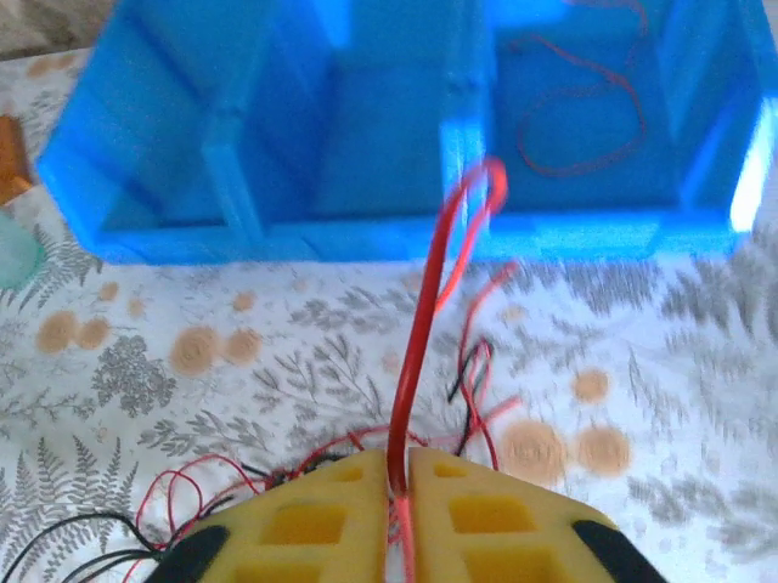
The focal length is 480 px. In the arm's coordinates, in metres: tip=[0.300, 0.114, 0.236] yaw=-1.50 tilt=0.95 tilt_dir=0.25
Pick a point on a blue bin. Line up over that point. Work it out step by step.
Blue bin: pixel (231, 130)
Going straight down, the gripper lands at: (486, 519)
Offset right in the picture ≈ -0.126 m
Offset up in the picture ≈ 0.219 m
Picture right, in the arm's axes = (cos(yaw), sin(yaw)) = (cos(-1.50), sin(-1.50)) = (0.071, -0.997)
Picture up, in the arm's axes = (-sin(yaw), cos(yaw)) = (0.997, 0.071)
Move = offset right * picture right + offset up * picture up = -0.126 * (0.071, -0.997) + 0.219 * (0.997, 0.071) = (0.209, 0.141) m
Goal = tip + move = (0.300, 0.114) + (0.209, 0.141) = (0.509, 0.255) m
Length of the move = sqrt(0.209^2 + 0.141^2) = 0.252 m
Lined up before the move (within 0.02 m)? 0.252 >= 0.02, so no
